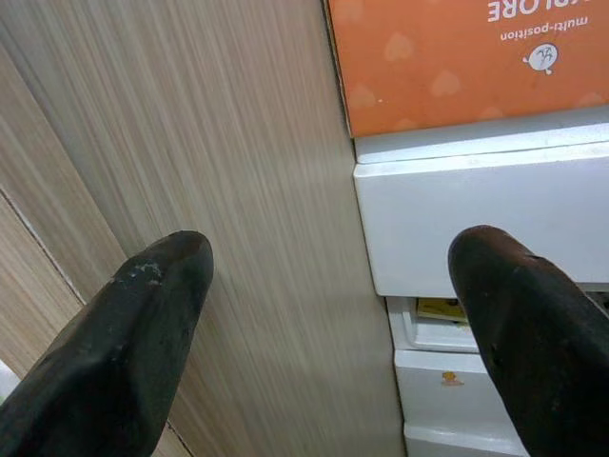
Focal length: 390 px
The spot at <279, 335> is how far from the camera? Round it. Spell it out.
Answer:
seven inches
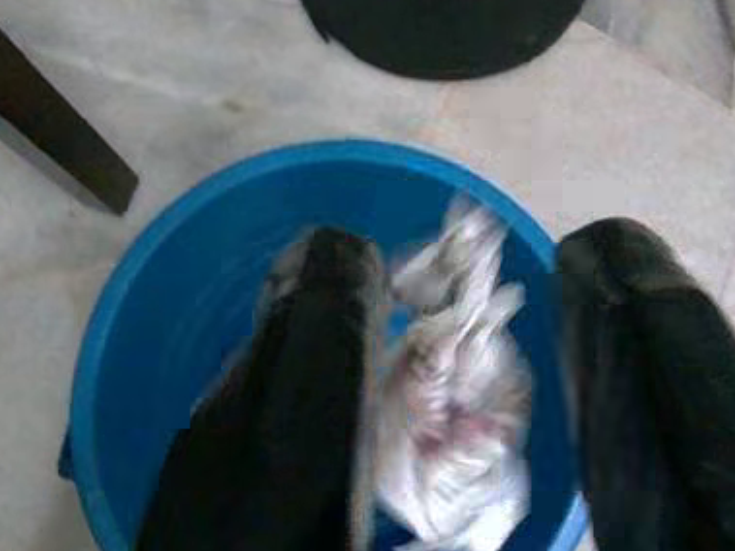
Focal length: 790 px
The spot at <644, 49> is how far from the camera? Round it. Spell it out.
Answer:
twenty-seven inches
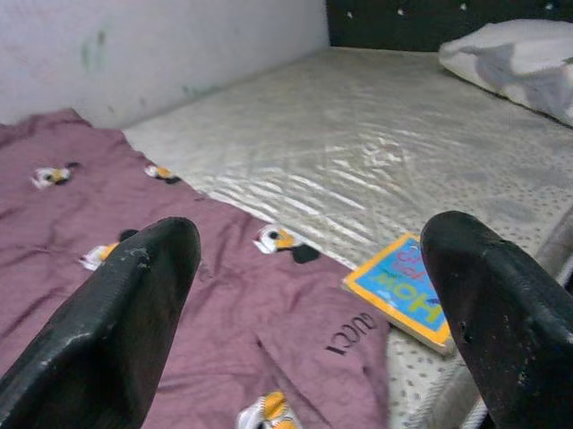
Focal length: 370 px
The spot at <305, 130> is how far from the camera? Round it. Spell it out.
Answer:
forty inches
